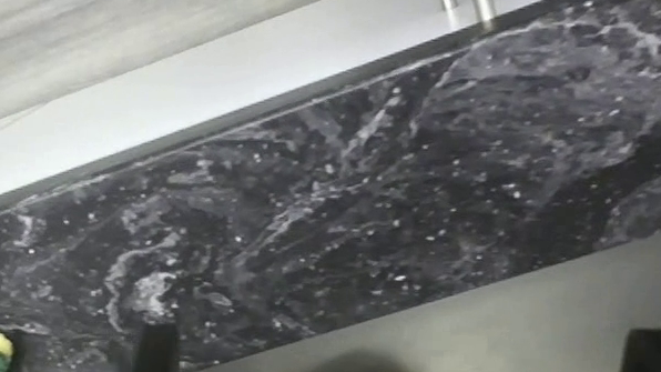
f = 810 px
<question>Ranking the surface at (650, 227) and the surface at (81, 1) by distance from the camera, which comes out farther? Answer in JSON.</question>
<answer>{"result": "surface at (81, 1)"}</answer>
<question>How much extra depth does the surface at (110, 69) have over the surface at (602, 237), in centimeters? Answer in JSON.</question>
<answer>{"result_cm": 90.2}</answer>
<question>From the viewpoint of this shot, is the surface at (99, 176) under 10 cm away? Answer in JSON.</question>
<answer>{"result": false}</answer>
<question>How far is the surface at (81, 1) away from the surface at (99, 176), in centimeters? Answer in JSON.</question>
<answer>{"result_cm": 96.5}</answer>
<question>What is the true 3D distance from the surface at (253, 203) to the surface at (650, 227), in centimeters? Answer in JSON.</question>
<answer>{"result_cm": 14.2}</answer>
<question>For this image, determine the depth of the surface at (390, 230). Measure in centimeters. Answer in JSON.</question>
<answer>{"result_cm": 30.3}</answer>
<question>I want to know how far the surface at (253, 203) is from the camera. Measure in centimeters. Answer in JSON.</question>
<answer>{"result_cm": 29.8}</answer>
